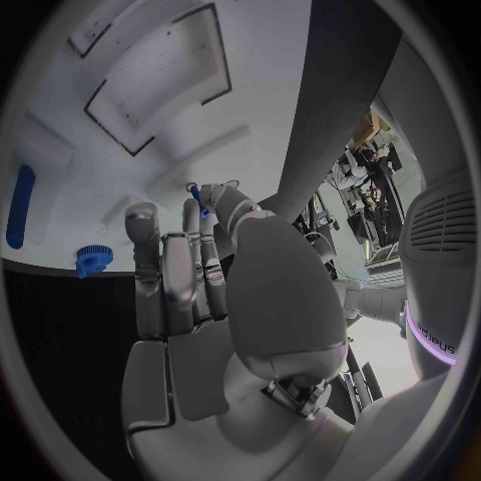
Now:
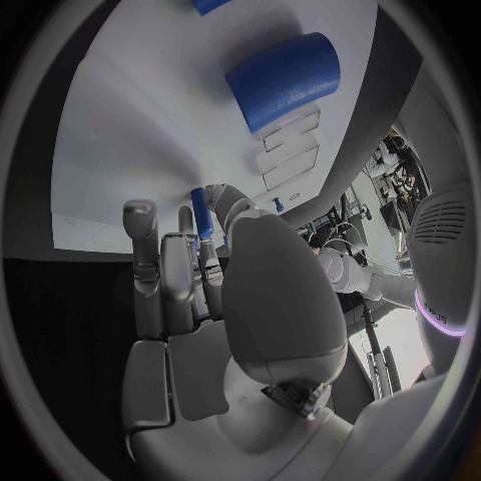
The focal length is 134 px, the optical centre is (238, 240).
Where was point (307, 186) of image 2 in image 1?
[251, 171]
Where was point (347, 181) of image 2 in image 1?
[316, 178]
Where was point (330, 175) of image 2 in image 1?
[291, 161]
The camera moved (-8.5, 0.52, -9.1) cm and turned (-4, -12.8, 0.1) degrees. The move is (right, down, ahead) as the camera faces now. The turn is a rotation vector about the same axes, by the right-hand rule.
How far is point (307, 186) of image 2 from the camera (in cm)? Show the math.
Same point in image 1: (251, 171)
Lens distortion: too large to triangulate
Depth by eye ~ 23.8 cm
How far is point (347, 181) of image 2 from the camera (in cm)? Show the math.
Same point in image 1: (316, 178)
Lens distortion: too large to triangulate
Depth by eye ~ 31.5 cm
